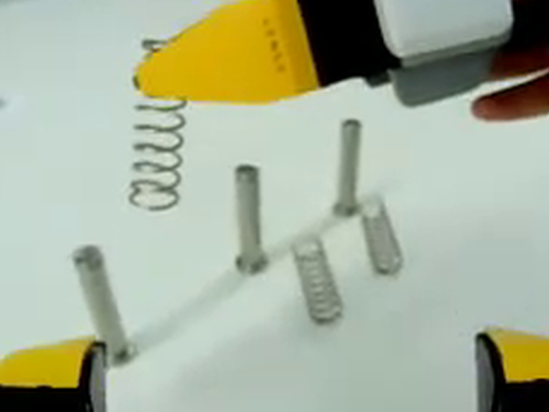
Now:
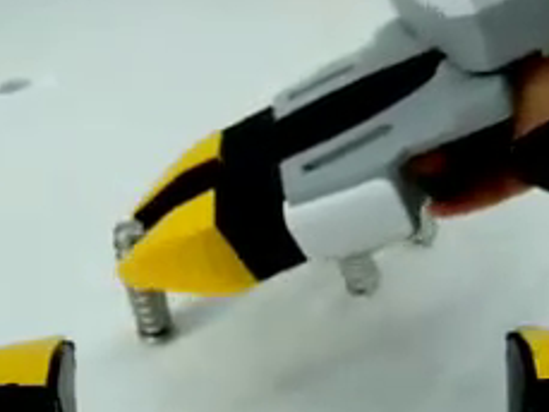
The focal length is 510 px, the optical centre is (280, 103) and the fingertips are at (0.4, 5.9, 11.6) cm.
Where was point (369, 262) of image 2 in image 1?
[333, 293]
